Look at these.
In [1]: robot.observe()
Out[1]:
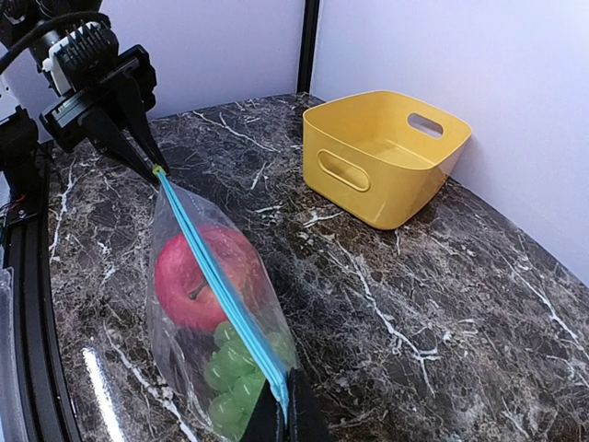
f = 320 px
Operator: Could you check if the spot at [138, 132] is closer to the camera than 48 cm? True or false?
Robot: True
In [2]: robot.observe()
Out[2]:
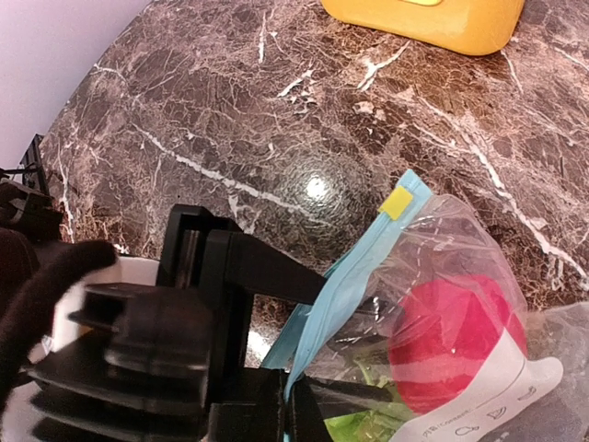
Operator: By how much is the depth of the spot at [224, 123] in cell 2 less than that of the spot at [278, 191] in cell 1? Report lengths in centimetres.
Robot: 20.8
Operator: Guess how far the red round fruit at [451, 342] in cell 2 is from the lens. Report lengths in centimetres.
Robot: 11.7
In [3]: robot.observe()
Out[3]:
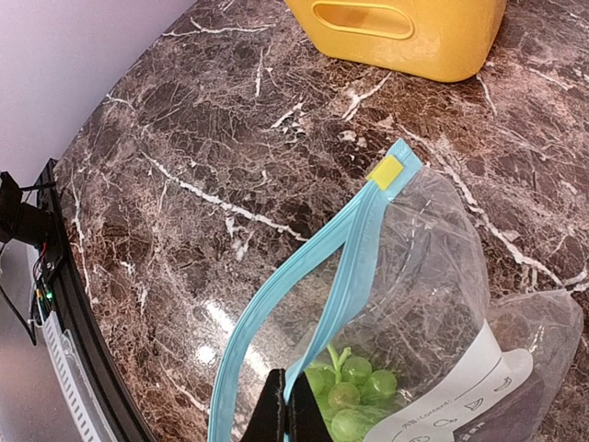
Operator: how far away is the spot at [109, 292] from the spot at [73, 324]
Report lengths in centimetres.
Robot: 8.9
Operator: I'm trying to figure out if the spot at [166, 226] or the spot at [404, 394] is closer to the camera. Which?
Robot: spot at [404, 394]
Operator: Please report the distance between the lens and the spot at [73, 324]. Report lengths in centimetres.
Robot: 33.3
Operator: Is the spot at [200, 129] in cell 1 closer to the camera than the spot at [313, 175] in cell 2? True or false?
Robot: False
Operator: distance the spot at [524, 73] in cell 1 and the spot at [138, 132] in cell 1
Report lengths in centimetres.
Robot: 59.4
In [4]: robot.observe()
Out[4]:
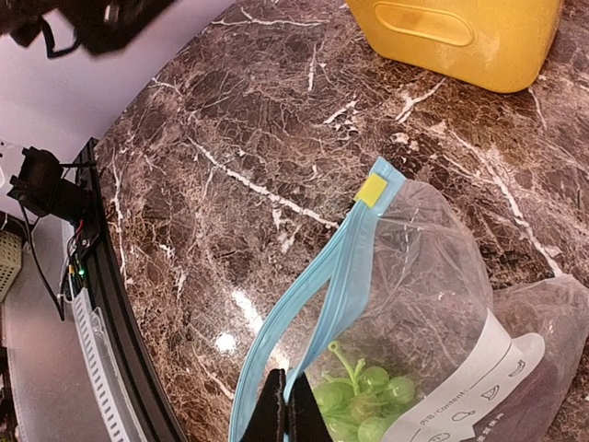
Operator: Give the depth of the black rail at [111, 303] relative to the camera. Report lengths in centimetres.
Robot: 35.4
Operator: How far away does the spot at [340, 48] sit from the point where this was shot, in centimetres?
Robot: 33.0
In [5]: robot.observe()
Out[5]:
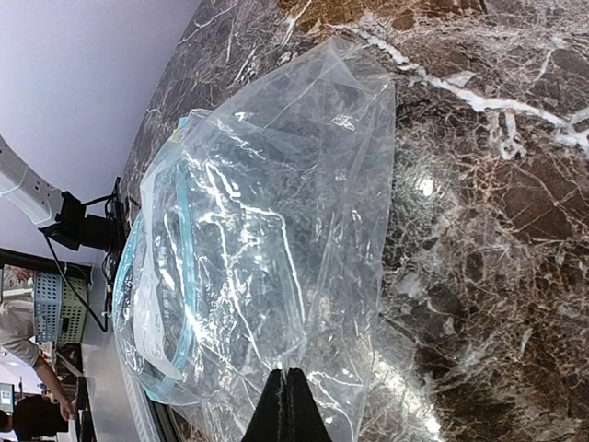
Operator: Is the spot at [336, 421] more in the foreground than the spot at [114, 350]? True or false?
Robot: True
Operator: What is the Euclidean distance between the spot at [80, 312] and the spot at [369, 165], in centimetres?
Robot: 88.4
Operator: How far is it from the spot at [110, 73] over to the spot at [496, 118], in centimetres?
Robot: 72.9
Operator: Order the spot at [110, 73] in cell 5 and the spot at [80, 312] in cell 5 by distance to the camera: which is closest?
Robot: spot at [110, 73] in cell 5
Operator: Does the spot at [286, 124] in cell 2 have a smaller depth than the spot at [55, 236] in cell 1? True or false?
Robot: True
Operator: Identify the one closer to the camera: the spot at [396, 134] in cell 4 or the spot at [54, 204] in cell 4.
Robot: spot at [396, 134] in cell 4
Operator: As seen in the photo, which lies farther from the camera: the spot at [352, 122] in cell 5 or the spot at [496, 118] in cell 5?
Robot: spot at [352, 122] in cell 5
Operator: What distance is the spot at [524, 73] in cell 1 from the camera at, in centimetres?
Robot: 40.1
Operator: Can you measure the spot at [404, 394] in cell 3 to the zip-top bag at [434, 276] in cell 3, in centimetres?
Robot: 8.1
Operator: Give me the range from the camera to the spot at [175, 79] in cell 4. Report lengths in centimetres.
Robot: 48.6
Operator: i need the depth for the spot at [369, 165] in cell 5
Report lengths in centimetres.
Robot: 14.6
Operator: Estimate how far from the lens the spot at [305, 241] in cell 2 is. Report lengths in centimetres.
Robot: 22.4
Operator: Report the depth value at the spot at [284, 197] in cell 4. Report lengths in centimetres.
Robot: 28.8
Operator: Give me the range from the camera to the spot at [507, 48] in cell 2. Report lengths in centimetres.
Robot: 19.7
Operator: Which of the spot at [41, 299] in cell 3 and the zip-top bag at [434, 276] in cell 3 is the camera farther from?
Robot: spot at [41, 299] in cell 3
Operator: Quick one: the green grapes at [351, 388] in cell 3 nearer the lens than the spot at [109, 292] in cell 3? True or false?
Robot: True
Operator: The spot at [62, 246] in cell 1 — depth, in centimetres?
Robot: 36.0
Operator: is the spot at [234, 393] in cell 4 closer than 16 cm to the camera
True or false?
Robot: False
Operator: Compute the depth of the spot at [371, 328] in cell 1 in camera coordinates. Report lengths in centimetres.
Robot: 31.8
